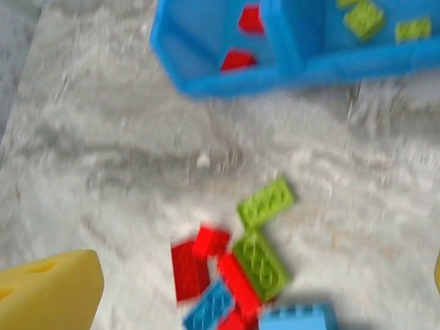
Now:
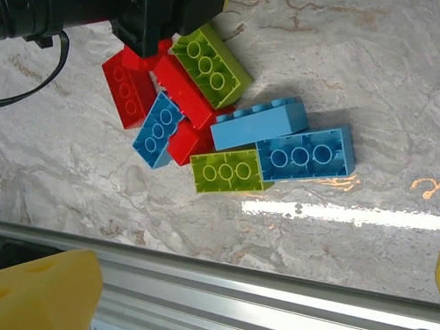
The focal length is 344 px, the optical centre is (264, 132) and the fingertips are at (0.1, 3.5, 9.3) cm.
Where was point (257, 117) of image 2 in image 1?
[300, 322]
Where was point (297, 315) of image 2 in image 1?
out of view
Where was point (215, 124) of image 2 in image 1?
[263, 321]
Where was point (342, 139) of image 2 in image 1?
out of view
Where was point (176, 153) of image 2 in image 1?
out of view
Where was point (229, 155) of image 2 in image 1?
out of view
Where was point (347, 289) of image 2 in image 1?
out of view
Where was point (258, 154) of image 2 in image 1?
out of view
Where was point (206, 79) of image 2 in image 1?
[257, 276]
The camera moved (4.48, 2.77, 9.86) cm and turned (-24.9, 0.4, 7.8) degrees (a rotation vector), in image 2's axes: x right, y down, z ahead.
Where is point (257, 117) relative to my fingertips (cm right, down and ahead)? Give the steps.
Same point in image 1: (300, 322)
Lens distortion: small
Without the rotation = (300, 322) rotated by (24.9, -0.4, -7.8) degrees = (306, 151)
Disparity in x = 306 - 257 = 49 px
Pixels from centre = 306 - 264 = 42 px
Depth = (focal length * move right - pixels from centre * move ahead) / disparity = (344 * 4.48 - 42 * 9.86) / 49 = (1541.12 - 414.12) / 49 = 1127 / 49 = 23.0 cm
Right of the camera = (x - centre x) * depth / focal length = (257 - 264) * 23.0 / 344 = -0.5 cm
Down from the camera = (y - centre y) * depth / focal length = (117 - 132) * 23.0 / 344 = -1.0 cm
From the fingertips = (right, down, depth) - fingertips = (-0.5, -1.0, 23.0) - (0.1, 3.5, 9.3) = (-0.6, -4.5, 13.7) cm
Between the fingers? no
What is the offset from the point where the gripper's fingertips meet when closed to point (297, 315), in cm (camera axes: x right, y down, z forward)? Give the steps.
Same point in image 1: out of view, so can't triangulate
Depth ~ 28.0 cm
Right of the camera = (x - centre x) * depth / focal length = (297 - 264) * 28.0 / 344 = 2.7 cm
Down from the camera = (y - centre y) * depth / focal length = (315 - 132) * 28.0 / 344 = 14.9 cm
From the fingertips = (right, down, depth) - fingertips = (2.7, 14.9, 28.0) - (0.1, 3.5, 9.3) = (2.6, 11.4, 18.7) cm
Between the fingers? no
